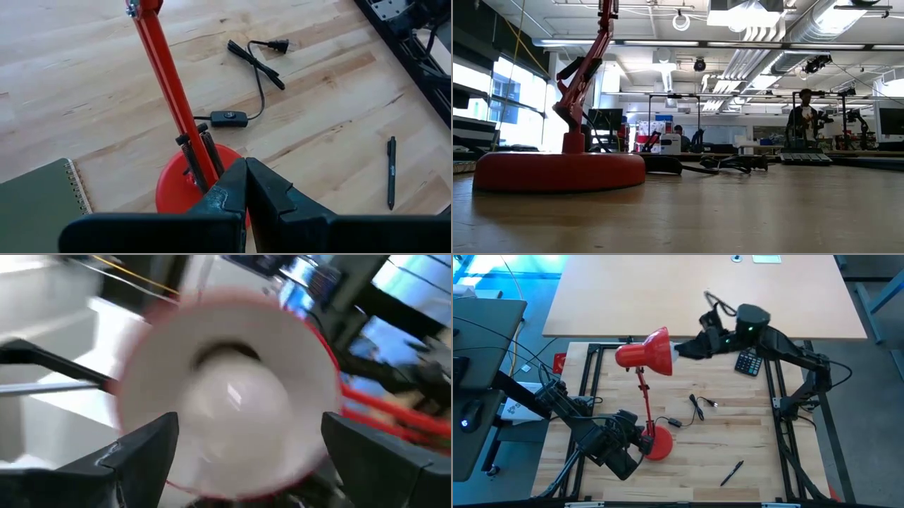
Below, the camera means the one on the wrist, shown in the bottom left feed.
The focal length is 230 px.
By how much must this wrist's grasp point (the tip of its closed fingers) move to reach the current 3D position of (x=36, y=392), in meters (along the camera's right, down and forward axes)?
(-0.456, 0.005, 0.409)

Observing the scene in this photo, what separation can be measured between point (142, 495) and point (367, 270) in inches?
33.84

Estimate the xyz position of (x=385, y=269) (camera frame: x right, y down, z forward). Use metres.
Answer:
(0.474, -0.344, 0.689)

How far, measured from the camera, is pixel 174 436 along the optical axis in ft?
0.330

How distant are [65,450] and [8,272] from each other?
1912 millimetres

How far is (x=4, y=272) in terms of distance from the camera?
72.75 inches

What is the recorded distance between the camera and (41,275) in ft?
7.090

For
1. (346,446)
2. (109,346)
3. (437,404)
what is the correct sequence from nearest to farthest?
(346,446) → (437,404) → (109,346)

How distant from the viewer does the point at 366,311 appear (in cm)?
76.2

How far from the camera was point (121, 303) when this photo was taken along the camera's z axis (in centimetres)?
315.9

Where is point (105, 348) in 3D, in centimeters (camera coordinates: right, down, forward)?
(-186.3, -51.0, 340.3)

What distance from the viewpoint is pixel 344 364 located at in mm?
486

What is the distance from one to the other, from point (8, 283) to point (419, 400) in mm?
2833

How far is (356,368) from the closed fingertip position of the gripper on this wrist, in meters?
0.465

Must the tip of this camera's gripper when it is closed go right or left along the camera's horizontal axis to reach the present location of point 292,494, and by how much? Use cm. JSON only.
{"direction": "right", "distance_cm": 8.2}

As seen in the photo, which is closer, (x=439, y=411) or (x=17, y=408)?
(x=439, y=411)

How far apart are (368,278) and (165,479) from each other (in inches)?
32.93

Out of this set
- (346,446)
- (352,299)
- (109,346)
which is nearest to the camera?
(346,446)

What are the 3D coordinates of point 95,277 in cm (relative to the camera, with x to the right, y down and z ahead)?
(-172.9, -133.2, 288.2)

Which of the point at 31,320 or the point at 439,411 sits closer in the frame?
the point at 439,411

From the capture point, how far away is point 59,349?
2740mm

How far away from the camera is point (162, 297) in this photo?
291.2 cm

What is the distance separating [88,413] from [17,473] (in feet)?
9.881

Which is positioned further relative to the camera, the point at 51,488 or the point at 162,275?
the point at 162,275

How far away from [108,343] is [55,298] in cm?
97.7

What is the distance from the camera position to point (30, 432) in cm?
260.9

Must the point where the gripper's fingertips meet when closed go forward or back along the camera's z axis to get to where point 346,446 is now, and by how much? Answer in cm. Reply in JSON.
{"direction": "back", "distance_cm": 2.3}
